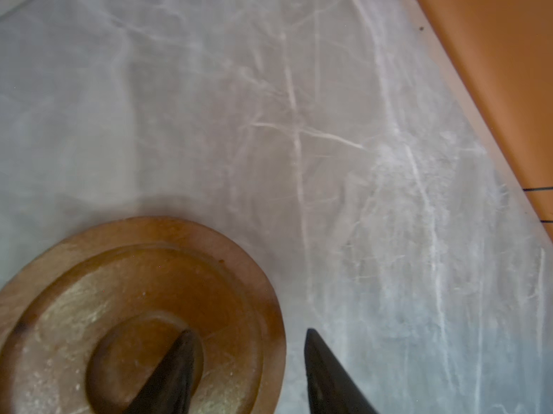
what's the side-to-side gap from the fingers to the brown wooden disc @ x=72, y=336
Options: 6.1 cm left | 6.1 cm right
Answer:
6.1 cm left
Find how much the brown wooden disc is above or below the end effector axis, per the wrist camera. [cm]
Answer:
1.3 cm up
What depth does the camera see the brown wooden disc at?
Options: 4.2 cm | 8.3 cm
Answer:
8.3 cm
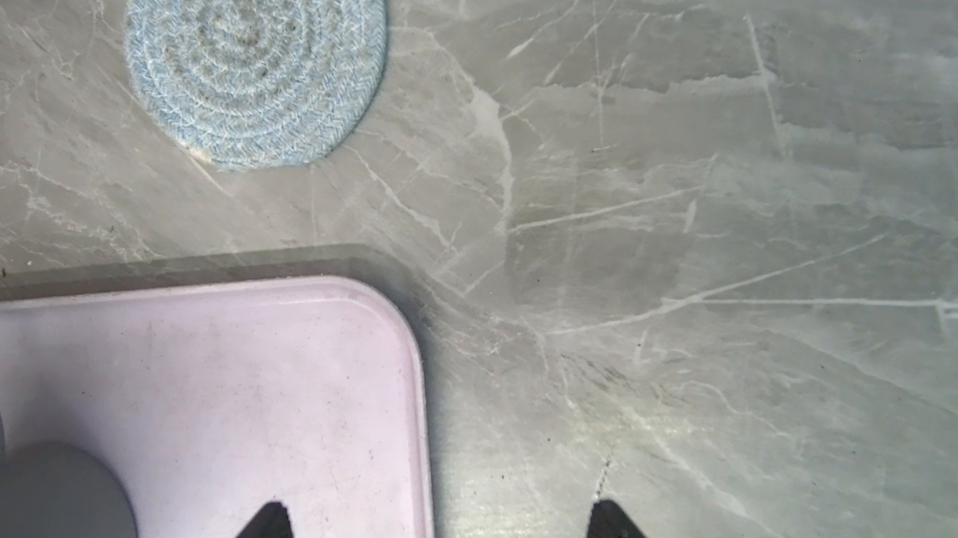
what's the side-to-side gap from the fingers to the tray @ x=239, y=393
Options: 7.6 cm left | 7.6 cm right
Answer:
7.6 cm left
Find how much the grey-blue woven coaster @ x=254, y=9 is above or below the end effector axis, per the wrist camera.
Options: 7.9 cm up | 7.9 cm down
Answer:
7.9 cm up
What depth does the camera see the tray at?
Options: 39.4 cm | 19.1 cm | 167.4 cm | 81.2 cm
Answer:
19.1 cm
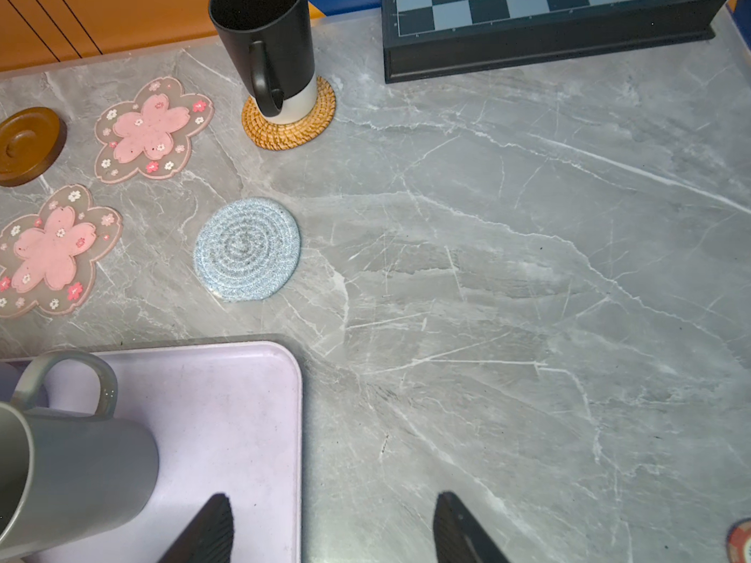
what's the side-to-side gap from the fingers to the black mug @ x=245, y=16
Options: 8.0 cm left | 8.0 cm right
Answer:
8.0 cm left
Find how much the checkered board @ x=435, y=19 is above or below the end effector axis, per the wrist camera.
Options: 16.3 cm up | 16.3 cm down
Answer:
16.3 cm up
What depth does the camera see the rattan coaster @ x=274, y=135 at?
Options: 39.3 cm | 63.7 cm
Answer:
39.3 cm
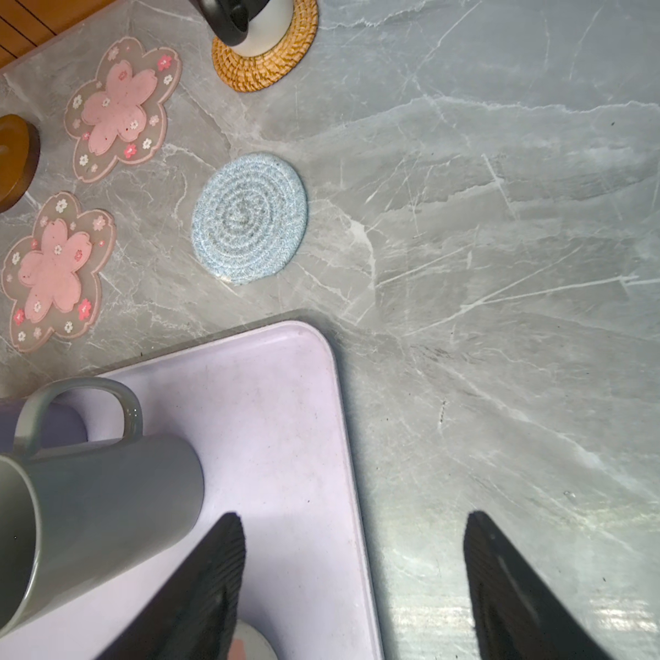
what's the side-to-side gap from the fingers to the rattan coaster @ x=250, y=74
Options: 8.7 cm left | 8.7 cm right
Answer:
8.7 cm left
Find how much the grey-blue woven coaster @ x=250, y=212 is above or below the end effector axis, per the wrist camera.
Options: 2.5 cm up | 2.5 cm down
Answer:
2.5 cm up
What depth does the camera see the rattan coaster @ x=250, y=74 at?
Options: 32.9 cm | 23.1 cm
Answer:
32.9 cm
